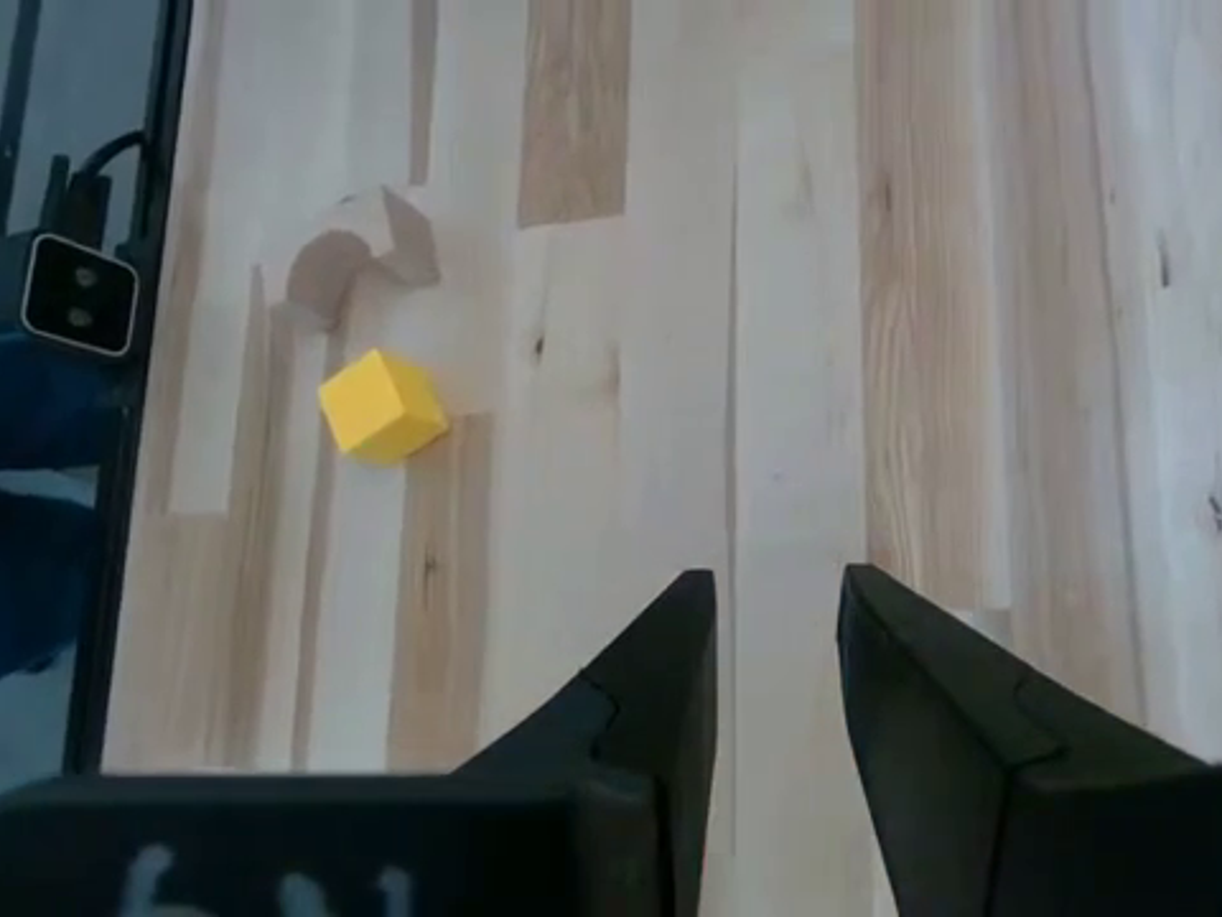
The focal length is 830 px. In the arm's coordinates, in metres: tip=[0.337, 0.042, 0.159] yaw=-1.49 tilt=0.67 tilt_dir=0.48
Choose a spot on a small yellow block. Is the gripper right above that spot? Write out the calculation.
Small yellow block: pixel (378, 403)
Spot straight below the gripper: (886, 646)
Error right in the image ≈ -0.172 m
Error up in the image ≈ 0.086 m
Image right, in the arm's axes = (cos(yaw), sin(yaw)) = (cos(-1.49), sin(-1.49)) = (0.081, -0.997)
Image up, in the arm's axes = (-sin(yaw), cos(yaw)) = (0.997, 0.081)
Move = error right · image right + error up · image up = -0.172 · (0.081, -0.997) + 0.086 · (0.997, 0.081) = (0.072, 0.178) m
Target = tip + move = (0.337, 0.042) + (0.072, 0.178) = (0.409, 0.220) m
Distance to move = √(0.072² + 0.178²) = 0.192 m
Lined up (within 0.02 m)? 0.192 ≥ 0.02, so no
